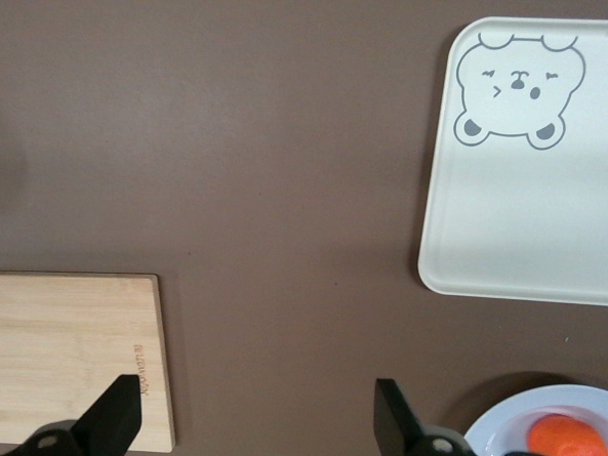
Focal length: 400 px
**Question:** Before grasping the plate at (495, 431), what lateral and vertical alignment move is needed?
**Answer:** Right: 259 mm, then down: 176 mm

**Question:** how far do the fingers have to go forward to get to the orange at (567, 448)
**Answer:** 248 mm

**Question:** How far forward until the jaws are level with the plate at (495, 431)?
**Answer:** 283 mm

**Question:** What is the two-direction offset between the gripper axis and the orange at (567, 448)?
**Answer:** Right: 317 mm, then down: 174 mm

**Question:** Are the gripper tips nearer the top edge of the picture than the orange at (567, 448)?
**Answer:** Yes

